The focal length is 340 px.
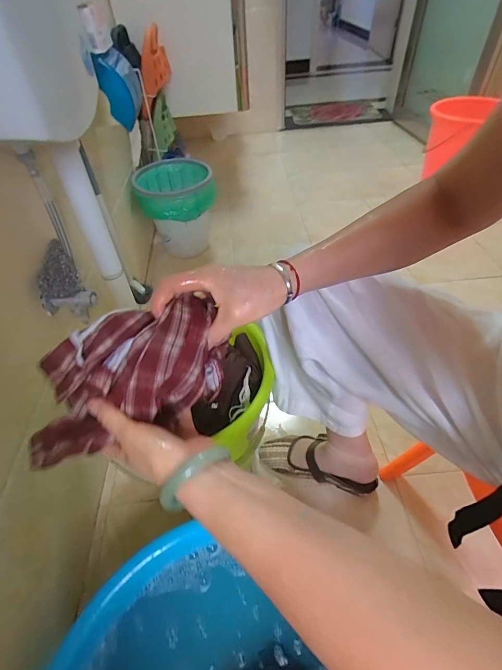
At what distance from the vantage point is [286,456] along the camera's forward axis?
71.8 cm

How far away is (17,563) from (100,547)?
0.194 metres

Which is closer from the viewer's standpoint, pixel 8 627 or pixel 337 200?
pixel 8 627

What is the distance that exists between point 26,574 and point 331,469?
1.684ft

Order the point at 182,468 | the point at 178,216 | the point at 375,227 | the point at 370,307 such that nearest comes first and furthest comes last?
the point at 182,468
the point at 375,227
the point at 370,307
the point at 178,216

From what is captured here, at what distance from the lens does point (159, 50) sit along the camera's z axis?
1071 millimetres

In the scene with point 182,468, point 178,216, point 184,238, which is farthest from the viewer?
point 184,238

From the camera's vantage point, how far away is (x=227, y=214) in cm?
143.9

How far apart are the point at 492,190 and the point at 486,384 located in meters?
0.220

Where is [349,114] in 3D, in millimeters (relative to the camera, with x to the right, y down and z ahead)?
(625, -1400, 2153)

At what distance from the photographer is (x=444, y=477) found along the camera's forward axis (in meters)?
0.695

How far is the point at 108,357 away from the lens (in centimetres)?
31.6

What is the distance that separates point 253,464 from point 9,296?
57.8 cm

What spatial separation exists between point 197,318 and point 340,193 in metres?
1.420

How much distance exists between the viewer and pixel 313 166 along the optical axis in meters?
1.729

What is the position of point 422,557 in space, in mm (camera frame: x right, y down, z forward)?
(322, 418, 636)

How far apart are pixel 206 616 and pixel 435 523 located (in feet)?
1.530

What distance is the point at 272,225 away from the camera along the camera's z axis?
1.423 metres

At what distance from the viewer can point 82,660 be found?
0.441 metres

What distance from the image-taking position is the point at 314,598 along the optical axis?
194 mm

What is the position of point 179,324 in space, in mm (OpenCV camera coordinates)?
(-67, -10, 317)

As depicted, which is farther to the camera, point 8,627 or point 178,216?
point 178,216

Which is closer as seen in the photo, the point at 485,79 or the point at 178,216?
the point at 178,216
